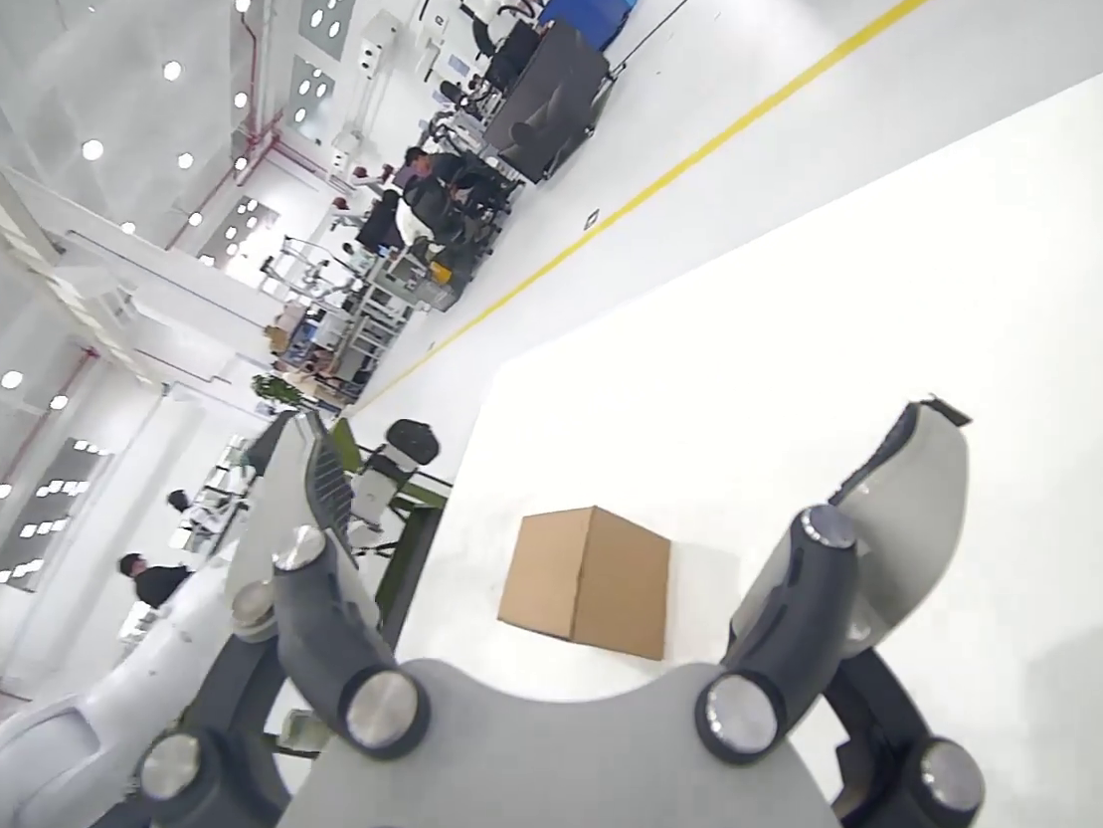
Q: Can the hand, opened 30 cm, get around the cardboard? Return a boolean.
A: true
